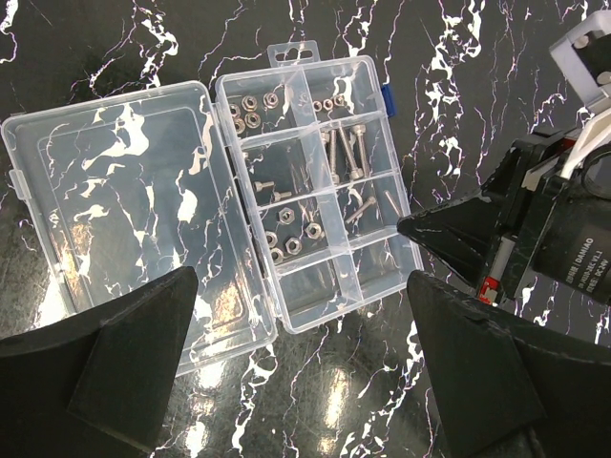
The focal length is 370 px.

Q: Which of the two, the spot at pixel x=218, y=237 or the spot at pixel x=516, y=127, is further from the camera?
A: the spot at pixel x=516, y=127
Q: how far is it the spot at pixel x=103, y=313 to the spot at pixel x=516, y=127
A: approximately 18.1 inches
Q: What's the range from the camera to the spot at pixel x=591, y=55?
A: approximately 6.6 inches
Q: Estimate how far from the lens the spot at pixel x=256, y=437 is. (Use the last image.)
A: approximately 12.4 inches
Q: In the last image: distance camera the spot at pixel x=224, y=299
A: approximately 11.9 inches
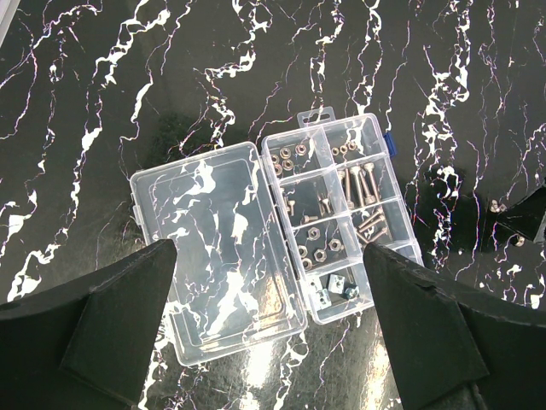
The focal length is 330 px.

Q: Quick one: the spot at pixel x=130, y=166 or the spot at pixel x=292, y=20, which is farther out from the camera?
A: the spot at pixel x=292, y=20
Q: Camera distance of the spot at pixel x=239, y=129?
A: approximately 14.9 inches
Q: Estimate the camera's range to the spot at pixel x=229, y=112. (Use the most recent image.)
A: approximately 14.9 inches
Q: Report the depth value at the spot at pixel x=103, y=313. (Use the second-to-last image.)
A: approximately 3.7 inches
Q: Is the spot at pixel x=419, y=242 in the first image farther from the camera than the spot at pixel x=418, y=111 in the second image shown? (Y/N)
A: N
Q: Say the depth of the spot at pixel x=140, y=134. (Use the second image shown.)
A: approximately 14.0 inches
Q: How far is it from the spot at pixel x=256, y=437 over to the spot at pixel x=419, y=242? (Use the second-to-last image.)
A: approximately 8.4 inches
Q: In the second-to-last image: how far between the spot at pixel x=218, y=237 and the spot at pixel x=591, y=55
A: approximately 10.0 inches
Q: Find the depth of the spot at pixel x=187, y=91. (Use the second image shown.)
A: approximately 14.6 inches
